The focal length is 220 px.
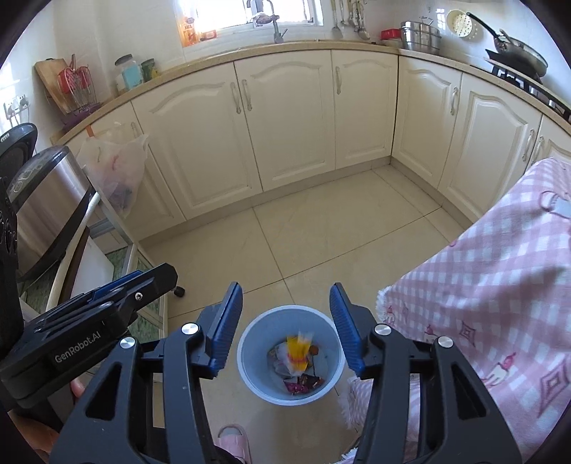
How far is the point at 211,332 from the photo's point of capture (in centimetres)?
7.9

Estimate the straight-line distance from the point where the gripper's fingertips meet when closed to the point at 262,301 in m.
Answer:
0.728

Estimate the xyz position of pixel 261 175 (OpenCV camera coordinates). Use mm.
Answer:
(-114, -277, 1062)

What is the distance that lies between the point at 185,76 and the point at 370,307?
1.105m

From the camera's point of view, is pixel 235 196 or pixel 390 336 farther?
pixel 235 196

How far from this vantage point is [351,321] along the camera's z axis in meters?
0.085

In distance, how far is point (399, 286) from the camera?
12.87 inches

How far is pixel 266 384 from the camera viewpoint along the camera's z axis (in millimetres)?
489

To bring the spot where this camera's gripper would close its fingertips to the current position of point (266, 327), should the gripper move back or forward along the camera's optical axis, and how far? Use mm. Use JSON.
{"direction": "forward", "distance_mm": 403}

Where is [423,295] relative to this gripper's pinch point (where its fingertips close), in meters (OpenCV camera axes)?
(0.183, 0.048, 0.114)

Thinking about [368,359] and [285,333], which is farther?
[285,333]

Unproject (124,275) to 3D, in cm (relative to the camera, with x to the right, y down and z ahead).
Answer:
(-48.7, 13.0, 53.0)

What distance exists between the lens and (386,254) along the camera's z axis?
0.875m

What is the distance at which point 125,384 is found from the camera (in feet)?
0.133

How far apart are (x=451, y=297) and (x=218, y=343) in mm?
231

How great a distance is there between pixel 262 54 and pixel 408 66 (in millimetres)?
750

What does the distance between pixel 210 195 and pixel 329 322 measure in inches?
32.60

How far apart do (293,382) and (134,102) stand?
1125 mm

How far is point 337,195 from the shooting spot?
116.3 centimetres

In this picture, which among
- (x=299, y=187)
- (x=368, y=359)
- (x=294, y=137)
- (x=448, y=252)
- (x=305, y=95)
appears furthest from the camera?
(x=299, y=187)

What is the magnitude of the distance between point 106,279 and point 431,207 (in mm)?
1472

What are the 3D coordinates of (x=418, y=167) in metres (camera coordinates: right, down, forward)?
(0.774, -0.371, 1.070)

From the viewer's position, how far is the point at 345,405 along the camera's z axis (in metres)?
0.499

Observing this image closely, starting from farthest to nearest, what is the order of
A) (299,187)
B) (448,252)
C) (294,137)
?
(299,187), (294,137), (448,252)

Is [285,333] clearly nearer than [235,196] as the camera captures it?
Yes

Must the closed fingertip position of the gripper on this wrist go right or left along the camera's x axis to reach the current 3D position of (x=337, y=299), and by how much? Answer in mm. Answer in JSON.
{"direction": "right", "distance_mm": 25}

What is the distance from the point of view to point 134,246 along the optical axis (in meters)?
0.620
